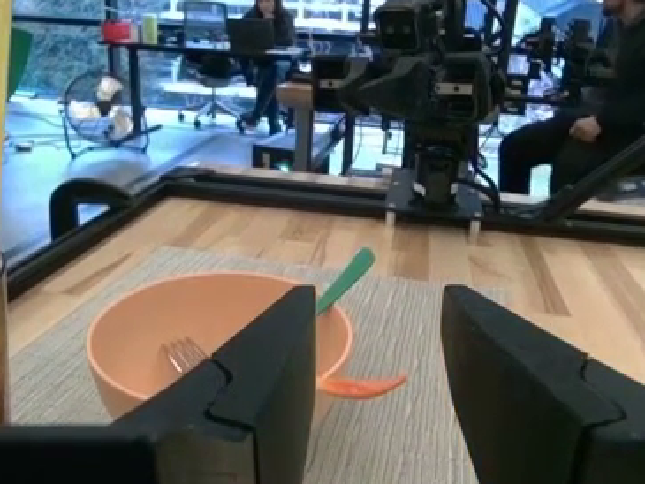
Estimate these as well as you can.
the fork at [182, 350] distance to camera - 37.1 cm
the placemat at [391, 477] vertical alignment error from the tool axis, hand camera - down by 19.5 cm
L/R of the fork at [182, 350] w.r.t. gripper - left
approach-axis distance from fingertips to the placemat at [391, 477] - 15.8 cm
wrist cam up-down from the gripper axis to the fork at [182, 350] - down by 15.3 cm
